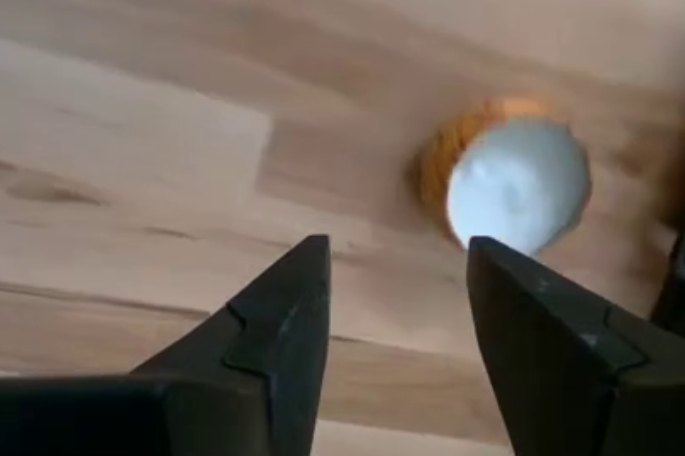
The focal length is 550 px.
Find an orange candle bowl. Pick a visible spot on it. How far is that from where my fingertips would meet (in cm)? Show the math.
Where the fingertips would meet: pixel (410, 254), depth ~ 10.9 cm
Orange candle bowl: pixel (507, 178), depth ~ 20.8 cm
Forward = object depth - fingertip depth = 20.8 - 10.9 = 9.9 cm
Right of the fingertips ~ 4.7 cm
Down from the fingertips ~ -1.2 cm
Total distance = sqrt(forward**2 + right**2 + down**2) = sqrt(9.9**2 + 4.7**2 + (-1.2)**2) = 11.0 cm
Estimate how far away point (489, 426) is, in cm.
28.3
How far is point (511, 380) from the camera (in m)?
0.084
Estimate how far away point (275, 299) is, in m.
0.076
